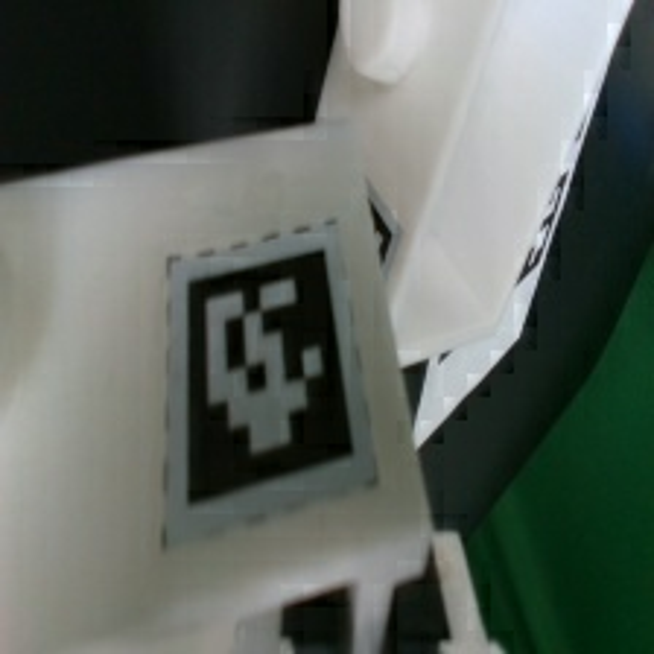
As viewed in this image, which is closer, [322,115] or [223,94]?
[223,94]

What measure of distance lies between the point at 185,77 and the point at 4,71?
0.121 feet

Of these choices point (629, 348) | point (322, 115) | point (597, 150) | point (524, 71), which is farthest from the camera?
point (629, 348)

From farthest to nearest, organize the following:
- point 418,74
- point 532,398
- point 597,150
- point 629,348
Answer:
point 629,348 → point 532,398 → point 597,150 → point 418,74

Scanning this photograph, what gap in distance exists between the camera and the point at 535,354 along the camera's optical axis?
0.441 metres

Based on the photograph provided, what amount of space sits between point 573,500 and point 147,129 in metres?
0.714

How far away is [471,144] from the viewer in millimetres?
193

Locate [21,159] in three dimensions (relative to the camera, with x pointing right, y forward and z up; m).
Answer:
(-0.064, 0.095, 0.019)

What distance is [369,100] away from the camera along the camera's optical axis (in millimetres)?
130

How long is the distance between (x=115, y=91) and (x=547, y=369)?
49.1 cm

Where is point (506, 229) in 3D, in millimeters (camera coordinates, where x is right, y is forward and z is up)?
(69, 183, 21)

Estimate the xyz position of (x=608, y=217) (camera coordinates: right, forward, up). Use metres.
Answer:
(0.257, 0.429, 0.054)

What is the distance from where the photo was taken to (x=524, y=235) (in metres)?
0.179

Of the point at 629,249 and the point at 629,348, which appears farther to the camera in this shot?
the point at 629,348

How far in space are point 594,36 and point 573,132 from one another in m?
0.019

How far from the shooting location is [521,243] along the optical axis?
180 mm

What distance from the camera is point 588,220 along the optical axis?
1.271 feet

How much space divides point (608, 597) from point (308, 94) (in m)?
0.688

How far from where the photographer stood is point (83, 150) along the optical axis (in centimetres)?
10.2

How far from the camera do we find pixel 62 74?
94 mm

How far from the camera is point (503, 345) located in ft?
1.183

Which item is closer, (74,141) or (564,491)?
(74,141)

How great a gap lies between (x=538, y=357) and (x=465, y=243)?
30.3cm
